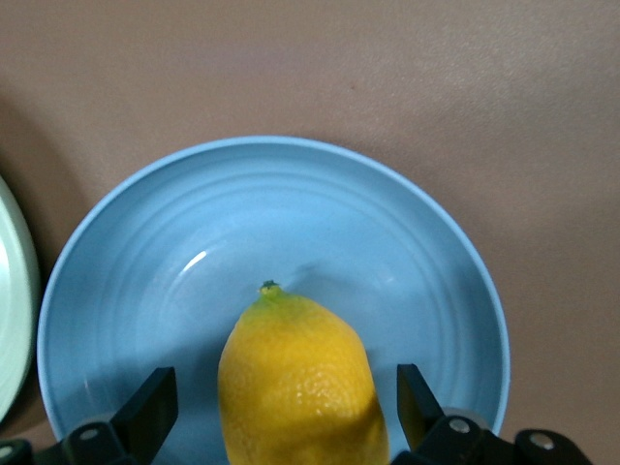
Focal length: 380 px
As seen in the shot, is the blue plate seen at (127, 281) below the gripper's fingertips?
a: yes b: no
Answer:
b
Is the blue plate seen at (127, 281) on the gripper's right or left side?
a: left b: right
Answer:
a
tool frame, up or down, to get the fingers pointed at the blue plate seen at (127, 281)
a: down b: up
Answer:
b
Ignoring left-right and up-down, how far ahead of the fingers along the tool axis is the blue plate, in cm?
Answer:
0.7 cm
